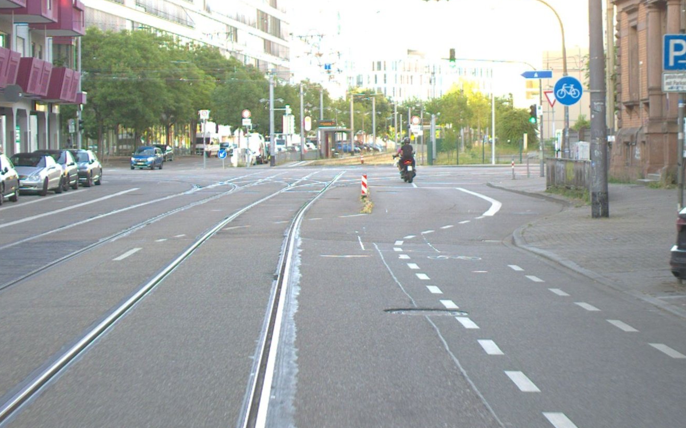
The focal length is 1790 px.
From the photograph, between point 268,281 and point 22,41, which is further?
point 22,41

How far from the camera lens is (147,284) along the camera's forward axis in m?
19.8

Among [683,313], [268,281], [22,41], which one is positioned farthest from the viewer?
[22,41]

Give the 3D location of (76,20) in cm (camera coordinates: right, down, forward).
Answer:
(-1072, -775, 7168)

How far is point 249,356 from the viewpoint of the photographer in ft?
41.7

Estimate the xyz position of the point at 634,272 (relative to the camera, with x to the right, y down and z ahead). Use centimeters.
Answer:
(371, 73, 2274)

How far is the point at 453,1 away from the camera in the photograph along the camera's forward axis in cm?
5191

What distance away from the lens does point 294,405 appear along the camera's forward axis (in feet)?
33.7

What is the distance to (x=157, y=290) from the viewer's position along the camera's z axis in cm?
1893

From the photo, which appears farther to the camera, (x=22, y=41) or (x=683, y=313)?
(x=22, y=41)

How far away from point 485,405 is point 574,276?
38.7 ft

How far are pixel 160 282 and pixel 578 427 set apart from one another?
413 inches

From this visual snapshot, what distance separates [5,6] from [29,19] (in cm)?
696

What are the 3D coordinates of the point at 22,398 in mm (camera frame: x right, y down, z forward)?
(-1942, 1107, 10843)

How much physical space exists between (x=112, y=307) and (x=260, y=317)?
6.35ft

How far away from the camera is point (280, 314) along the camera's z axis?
16.1m

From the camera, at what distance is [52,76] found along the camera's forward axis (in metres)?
64.8

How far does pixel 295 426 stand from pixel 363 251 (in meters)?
16.6

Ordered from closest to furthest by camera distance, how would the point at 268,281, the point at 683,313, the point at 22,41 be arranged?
the point at 683,313 < the point at 268,281 < the point at 22,41

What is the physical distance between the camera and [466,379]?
11.9m

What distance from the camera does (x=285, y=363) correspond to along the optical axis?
40.3ft

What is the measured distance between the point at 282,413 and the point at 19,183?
1670 inches
